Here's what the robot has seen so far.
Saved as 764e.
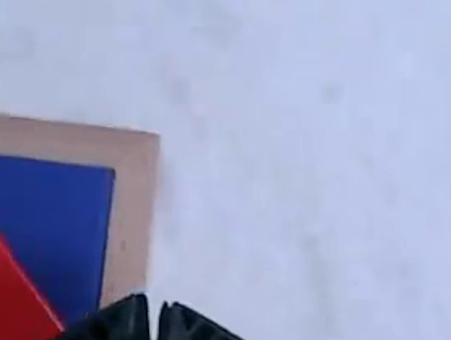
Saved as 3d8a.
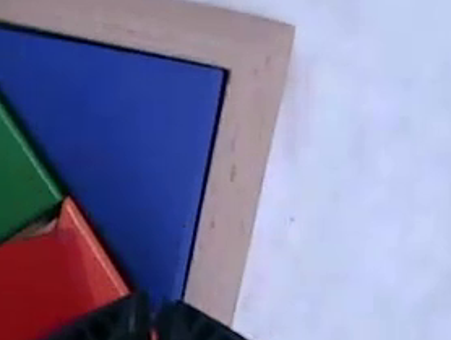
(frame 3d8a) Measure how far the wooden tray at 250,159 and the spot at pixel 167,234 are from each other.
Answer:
0.8 in
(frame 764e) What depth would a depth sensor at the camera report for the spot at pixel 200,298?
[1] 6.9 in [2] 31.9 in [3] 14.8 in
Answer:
1
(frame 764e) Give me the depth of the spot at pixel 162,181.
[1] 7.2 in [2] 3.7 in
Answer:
1
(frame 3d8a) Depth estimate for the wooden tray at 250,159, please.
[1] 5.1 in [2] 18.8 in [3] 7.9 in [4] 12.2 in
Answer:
1
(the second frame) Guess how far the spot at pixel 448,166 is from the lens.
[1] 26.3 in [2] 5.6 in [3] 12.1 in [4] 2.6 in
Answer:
2
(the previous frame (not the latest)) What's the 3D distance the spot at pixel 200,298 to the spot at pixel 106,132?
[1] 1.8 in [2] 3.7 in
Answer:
1
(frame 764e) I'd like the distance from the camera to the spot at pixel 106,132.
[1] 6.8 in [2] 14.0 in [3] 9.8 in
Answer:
1
